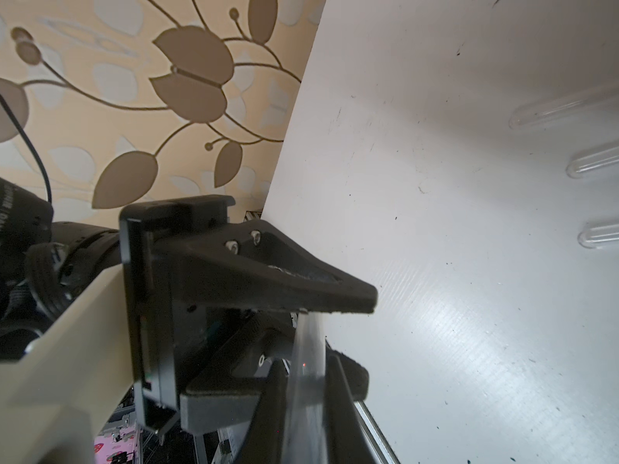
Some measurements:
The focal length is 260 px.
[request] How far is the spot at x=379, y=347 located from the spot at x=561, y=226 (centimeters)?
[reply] 21.1
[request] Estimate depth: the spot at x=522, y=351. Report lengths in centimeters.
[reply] 22.0
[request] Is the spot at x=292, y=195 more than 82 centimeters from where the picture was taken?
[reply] no
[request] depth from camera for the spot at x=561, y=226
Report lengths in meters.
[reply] 0.204
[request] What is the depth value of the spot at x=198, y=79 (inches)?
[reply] 18.7
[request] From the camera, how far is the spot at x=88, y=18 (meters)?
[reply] 0.362
